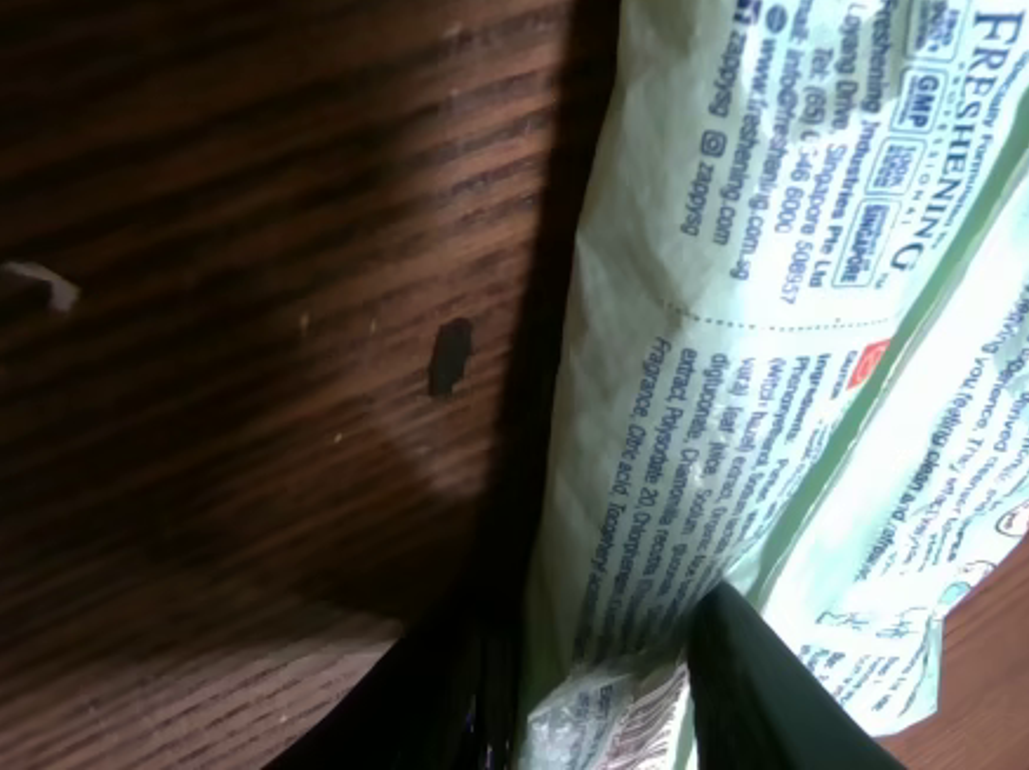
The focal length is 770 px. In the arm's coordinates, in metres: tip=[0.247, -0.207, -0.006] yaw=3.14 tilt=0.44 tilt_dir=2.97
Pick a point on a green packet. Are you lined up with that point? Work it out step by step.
Green packet: pixel (879, 309)
Spot straight below the gripper: (583, 619)
Offset right in the image ≈ 0.023 m
Offset up in the image ≈ 0.045 m
Image right, in the arm's axes = (cos(yaw), sin(yaw)) = (cos(3.14), sin(3.14)) = (-1.000, 0.002)
Image up, in the arm's axes = (-sin(yaw), cos(yaw)) = (-0.002, -1.000)
Move = offset right · image right + offset up · image up = 0.023 · (-1.000, 0.002) + 0.045 · (-0.002, -1.000) = (-0.023, -0.045) m
New position = tip + move = (0.247, -0.207) + (-0.023, -0.045) = (0.224, -0.252) m
Distance to move = √((-0.023)² + (-0.045)²) = 0.051 m
Lined up (within 0.02 m)? 0.051 ≥ 0.02, so no
